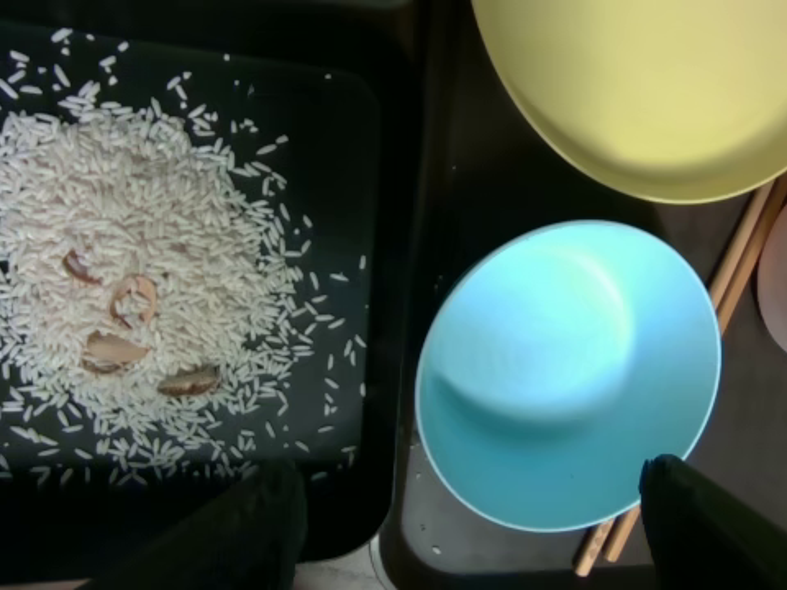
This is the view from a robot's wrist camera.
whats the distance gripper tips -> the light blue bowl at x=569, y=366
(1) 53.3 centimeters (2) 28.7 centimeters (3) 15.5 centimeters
3
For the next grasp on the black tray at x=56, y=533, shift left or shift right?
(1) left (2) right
1
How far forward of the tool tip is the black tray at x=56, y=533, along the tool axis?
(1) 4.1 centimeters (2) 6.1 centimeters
2
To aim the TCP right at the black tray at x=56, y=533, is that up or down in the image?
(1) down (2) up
1
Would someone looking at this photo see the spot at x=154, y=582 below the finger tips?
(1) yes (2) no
1
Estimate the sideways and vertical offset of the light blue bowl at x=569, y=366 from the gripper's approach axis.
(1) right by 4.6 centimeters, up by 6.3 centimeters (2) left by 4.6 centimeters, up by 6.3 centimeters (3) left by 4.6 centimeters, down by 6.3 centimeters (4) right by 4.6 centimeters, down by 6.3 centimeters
4
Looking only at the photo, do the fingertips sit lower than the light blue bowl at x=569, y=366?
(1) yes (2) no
1
